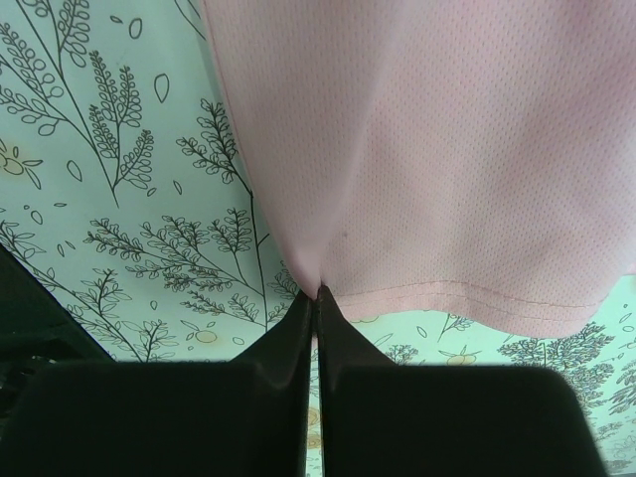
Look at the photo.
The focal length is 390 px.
Prompt: Give me the range from the camera to point (116, 205). Report lengths in meters. Reply in plain English.
Response: The camera is 0.116 m from point (116, 205).

Prompt: Give me the range from the camera to point (455, 152). Report lengths in meters. Reply in plain English.
Response: The camera is 0.110 m from point (455, 152).

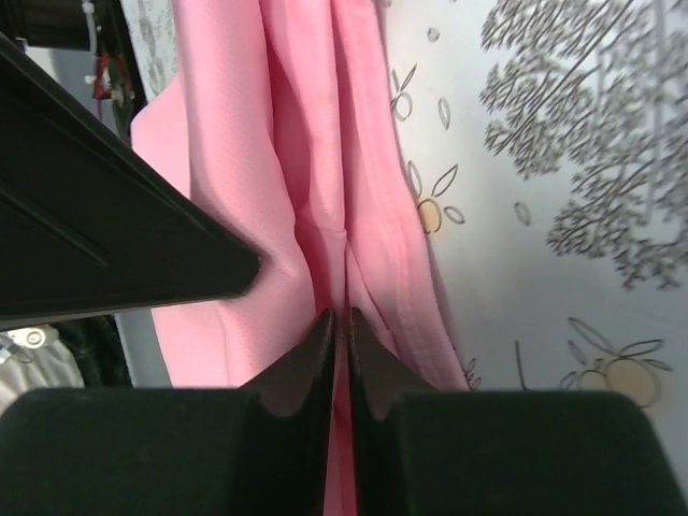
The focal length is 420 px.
Prompt: Give me the range from the camera to point (485, 362). Report lengths in meters. Reply in plain English.
Response: The camera is 0.113 m from point (485, 362).

Prompt: Give me the range from the camera to point (468, 115). Report lengths in meters. Reply in plain English.
Response: The camera is 0.102 m from point (468, 115).

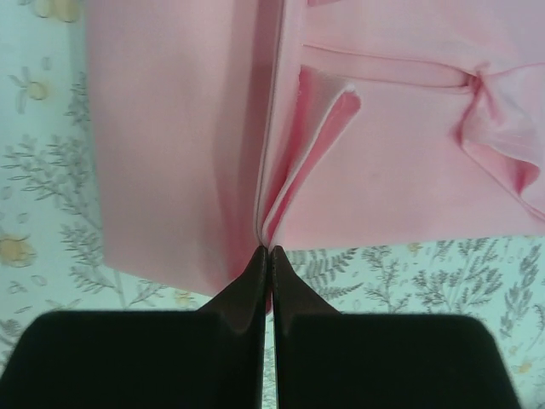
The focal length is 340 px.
Prompt: Give me the range from the camera to point (37, 46). Report lengths in meters. Reply in plain English.
Response: The camera is 0.161 m from point (37, 46).

Prompt: Give me the range from the camera to point (16, 42). Report lengths in meters. Reply in plain English.
Response: The camera is 0.159 m from point (16, 42).

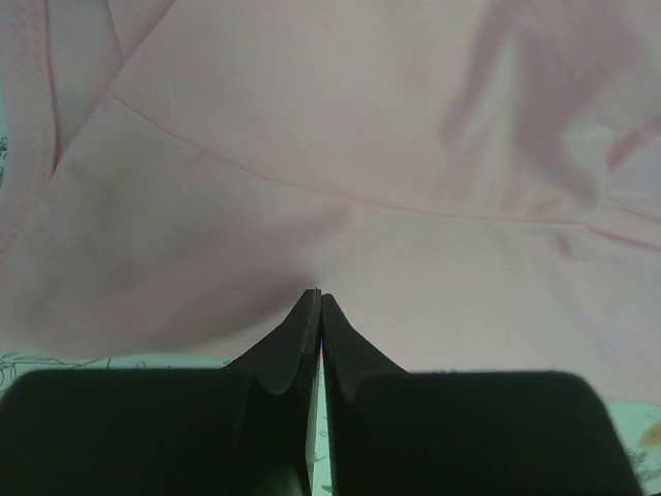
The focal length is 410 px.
Prompt: Give me the range from the camera to point (111, 297). Report lengths in meters. Reply in plain English.
Response: The camera is 0.155 m from point (111, 297).

Prompt: Give me the range from the camera to point (391, 366). Report lengths in meters. Reply in plain English.
Response: The camera is 0.083 m from point (391, 366).

